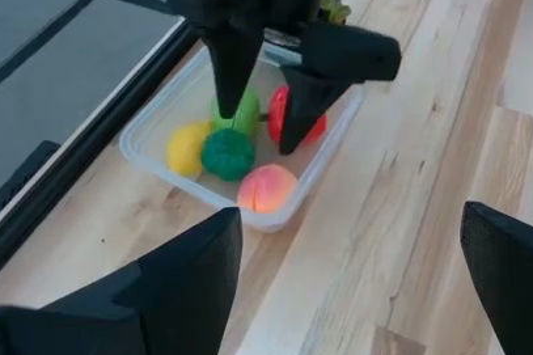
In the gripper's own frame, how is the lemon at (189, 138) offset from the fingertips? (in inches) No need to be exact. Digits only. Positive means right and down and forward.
(-5, 3, 11)
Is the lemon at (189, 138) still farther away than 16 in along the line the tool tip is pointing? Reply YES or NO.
NO
